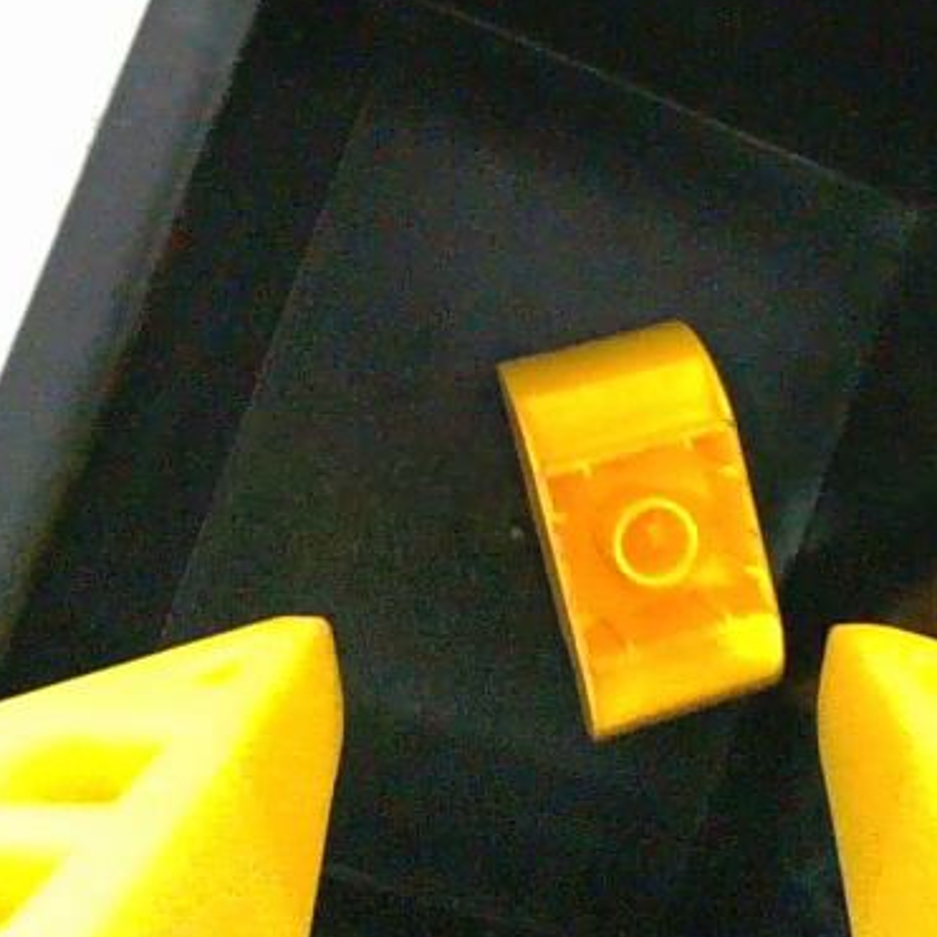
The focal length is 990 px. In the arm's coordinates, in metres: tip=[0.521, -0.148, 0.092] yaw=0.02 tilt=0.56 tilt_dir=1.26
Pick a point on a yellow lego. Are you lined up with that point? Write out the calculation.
Yellow lego: at (622, 420)
Spot straight below the gripper: (496, 544)
Error right in the image ≈ 0.017 m
Error up in the image ≈ 0.023 m
Image right, in the arm's axes = (cos(yaw), sin(yaw)) = (cos(0.02), sin(0.02)) = (1.000, 0.020)
Image up, in the arm's axes = (-sin(yaw), cos(yaw)) = (-0.020, 1.000)
Move = error right × image right + error up × image up = 0.017 × (1.000, 0.020) + 0.023 × (-0.020, 1.000) = (0.017, 0.023) m
Goal = tip + move = (0.521, -0.148) + (0.017, 0.023) = (0.538, -0.125) m
Distance to move = √(0.017² + 0.023²) = 0.029 m
Lined up (within 0.02 m)? 0.029 ≥ 0.02, so no
